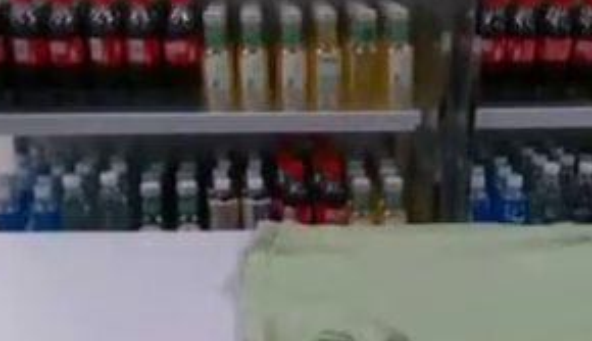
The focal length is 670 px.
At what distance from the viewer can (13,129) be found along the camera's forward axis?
131.1 cm

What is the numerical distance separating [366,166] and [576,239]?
989mm

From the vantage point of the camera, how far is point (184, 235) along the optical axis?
568mm

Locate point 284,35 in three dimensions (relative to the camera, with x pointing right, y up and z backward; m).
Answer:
(-0.020, 0.262, -1.334)

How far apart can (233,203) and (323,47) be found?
1.181 feet

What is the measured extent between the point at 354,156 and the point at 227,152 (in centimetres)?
29.5

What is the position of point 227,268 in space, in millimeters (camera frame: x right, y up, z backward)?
(-51, -75, -511)

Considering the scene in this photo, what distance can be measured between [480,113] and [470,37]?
0.707ft

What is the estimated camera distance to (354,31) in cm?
135.0

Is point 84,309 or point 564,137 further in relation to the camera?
point 564,137

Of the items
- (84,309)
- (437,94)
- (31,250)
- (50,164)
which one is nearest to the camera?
(84,309)

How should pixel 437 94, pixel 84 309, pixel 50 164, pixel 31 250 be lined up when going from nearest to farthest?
pixel 84 309 < pixel 31 250 < pixel 437 94 < pixel 50 164

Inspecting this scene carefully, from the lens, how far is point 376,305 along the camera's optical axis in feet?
1.477

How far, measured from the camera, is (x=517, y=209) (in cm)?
141.7

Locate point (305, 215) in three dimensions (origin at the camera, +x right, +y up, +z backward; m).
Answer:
(0.021, -0.095, -1.405)

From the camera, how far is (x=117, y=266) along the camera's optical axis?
0.512m

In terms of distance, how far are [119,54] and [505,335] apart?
1.061m

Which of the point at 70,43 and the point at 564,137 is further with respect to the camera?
the point at 564,137

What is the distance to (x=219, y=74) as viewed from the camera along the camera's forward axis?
1.332 meters

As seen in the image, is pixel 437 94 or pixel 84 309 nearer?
pixel 84 309

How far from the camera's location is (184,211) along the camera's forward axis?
1.396 m

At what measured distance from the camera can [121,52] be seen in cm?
131.1

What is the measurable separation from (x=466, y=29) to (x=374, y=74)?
0.730 feet
